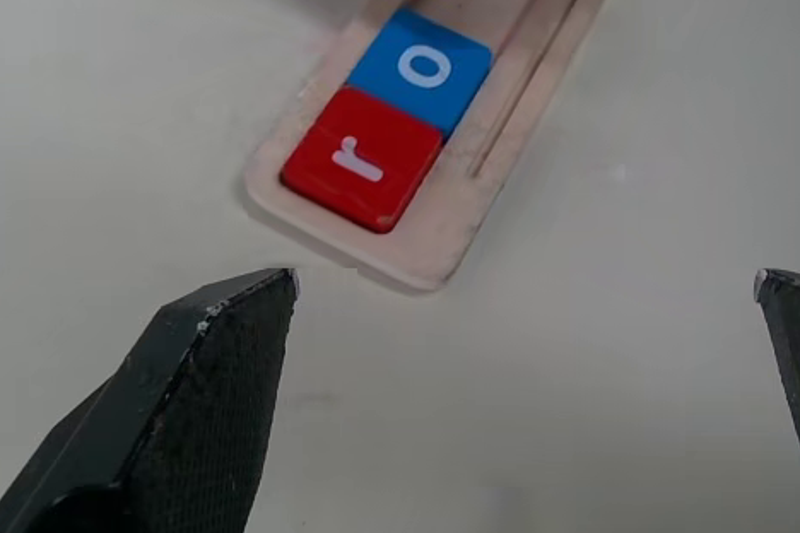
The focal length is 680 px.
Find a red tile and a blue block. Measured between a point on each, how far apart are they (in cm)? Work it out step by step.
Red tile: pixel (366, 154), depth ≈ 17.7 cm
Blue block: pixel (419, 65), depth ≈ 19.2 cm
Difference across the image ≈ 3.0 cm
Depth difference = 19.2 − 17.7 = 1.5 cm
Straight-line distance = √(difference across the image² + depth difference²) = √(3.0² + 1.5²) = 3.4 cm
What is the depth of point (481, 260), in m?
0.17
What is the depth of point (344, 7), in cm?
20.2
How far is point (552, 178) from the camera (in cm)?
18.6
